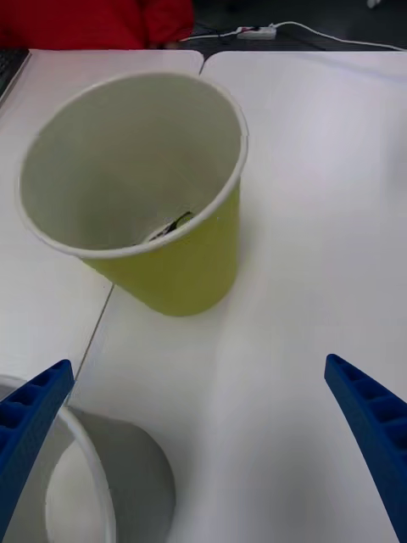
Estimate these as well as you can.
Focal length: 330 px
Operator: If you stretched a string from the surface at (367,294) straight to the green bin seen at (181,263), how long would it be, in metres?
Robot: Taking depth into account, the surface at (367,294) and the green bin seen at (181,263) are 0.273 m apart.
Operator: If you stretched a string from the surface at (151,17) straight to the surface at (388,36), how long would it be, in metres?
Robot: Taking depth into account, the surface at (151,17) and the surface at (388,36) are 1.504 m apart.
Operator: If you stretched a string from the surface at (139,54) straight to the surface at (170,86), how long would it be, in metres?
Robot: Taking depth into account, the surface at (139,54) and the surface at (170,86) are 0.507 m apart.
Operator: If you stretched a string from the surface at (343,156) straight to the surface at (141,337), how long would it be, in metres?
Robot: Taking depth into account, the surface at (343,156) and the surface at (141,337) are 0.411 m apart.
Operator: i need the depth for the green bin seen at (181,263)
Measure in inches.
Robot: Relative to the camera, the green bin seen at (181,263) sits at a depth of 10.9 in.
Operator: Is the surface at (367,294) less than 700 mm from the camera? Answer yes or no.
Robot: Yes.
